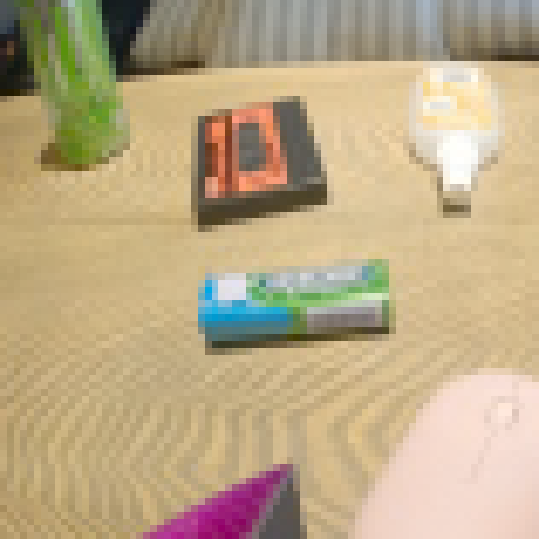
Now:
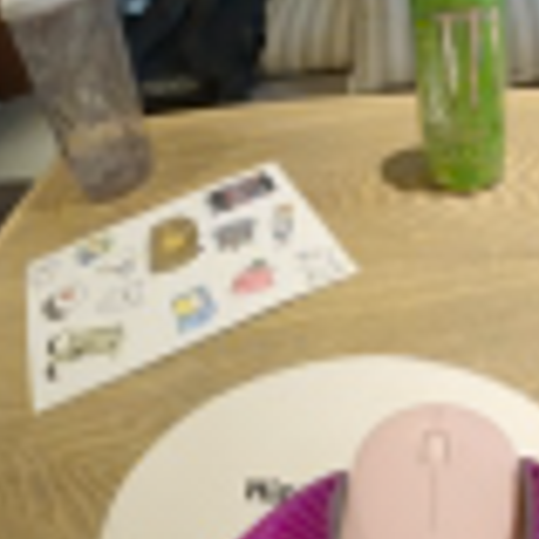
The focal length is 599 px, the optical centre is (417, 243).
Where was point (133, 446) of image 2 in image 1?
out of view
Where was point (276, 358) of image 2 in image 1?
out of view
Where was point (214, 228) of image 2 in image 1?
out of view
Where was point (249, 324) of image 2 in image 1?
out of view
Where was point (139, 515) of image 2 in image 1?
out of view
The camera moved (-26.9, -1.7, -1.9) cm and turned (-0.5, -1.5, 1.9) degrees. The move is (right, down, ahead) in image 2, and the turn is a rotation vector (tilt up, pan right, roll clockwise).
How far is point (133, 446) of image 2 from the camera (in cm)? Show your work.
Match in image 1: out of view, so can't triangulate
Depth by eye ≈ 26.5 cm
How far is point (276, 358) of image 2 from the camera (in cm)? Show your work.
Match in image 1: out of view, so can't triangulate
Depth by eye ≈ 30.7 cm
